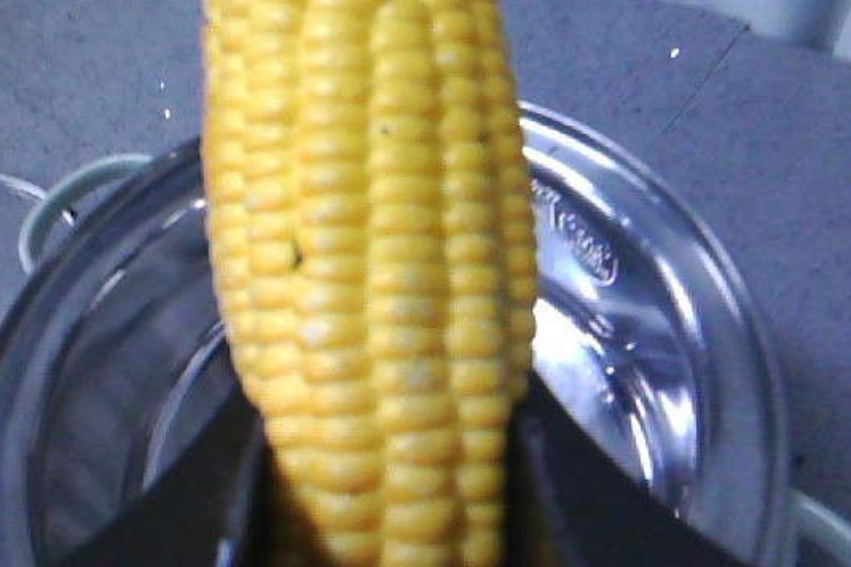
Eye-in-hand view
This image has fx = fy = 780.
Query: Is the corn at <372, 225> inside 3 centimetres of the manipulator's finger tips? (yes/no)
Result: no
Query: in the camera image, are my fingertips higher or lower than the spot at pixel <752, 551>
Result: higher
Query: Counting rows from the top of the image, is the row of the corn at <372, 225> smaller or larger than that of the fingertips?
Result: smaller
